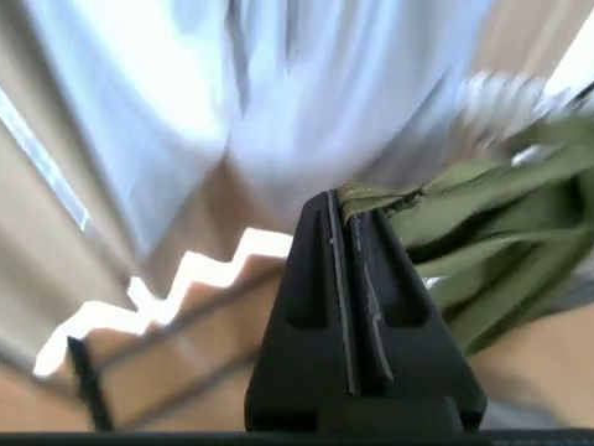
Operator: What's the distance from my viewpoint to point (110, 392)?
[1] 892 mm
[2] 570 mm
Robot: [1]
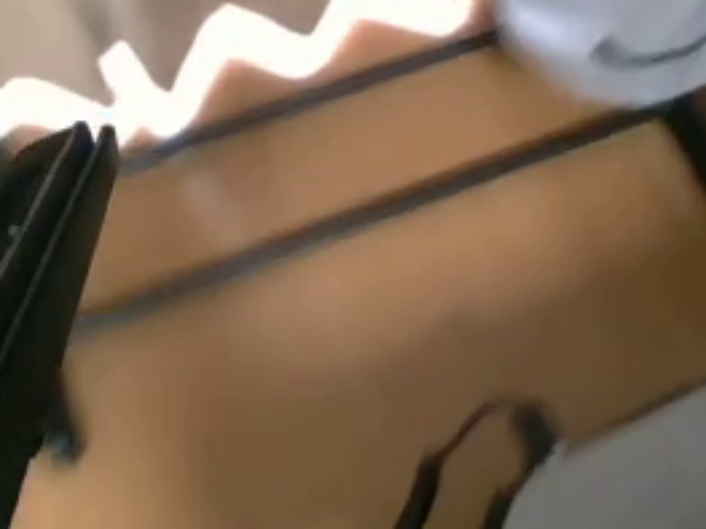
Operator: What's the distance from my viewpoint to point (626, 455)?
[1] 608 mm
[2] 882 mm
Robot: [1]
